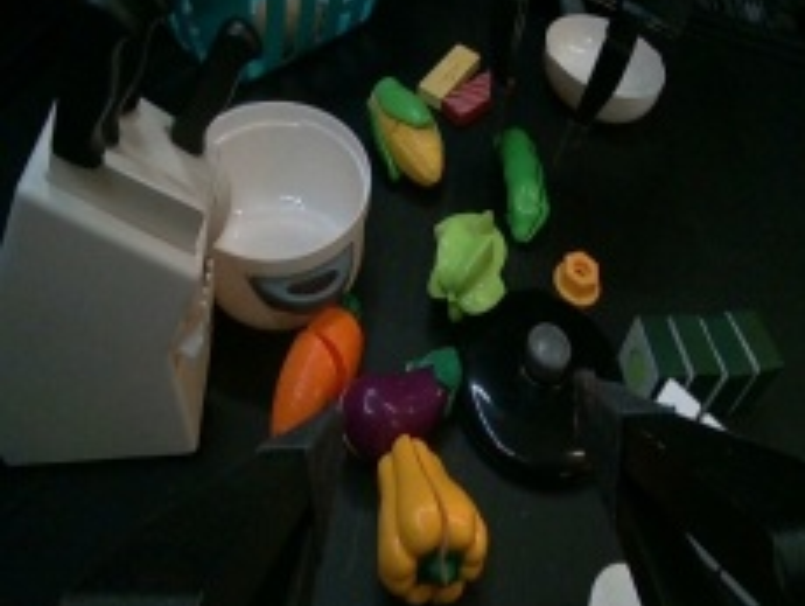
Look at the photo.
> If a finger tracing straight across the picture must touch the white knife block at [106, 285] before the yellow pepper at [435, 537], does it start from the right or left?
left
> If you read the image row by row starting at the bottom edge, which of the white knife block at [106, 285] or the yellow pepper at [435, 537] comes up first?
the yellow pepper
> Looking from the camera, where would a wedge on the white knife block at [106, 285] stop it from drifting sideways into the yellow pepper at [435, 537], left or right?
right
> Would shoving the white bowl at [575, 43] leftward bring it closer to the middle of the picture?
yes
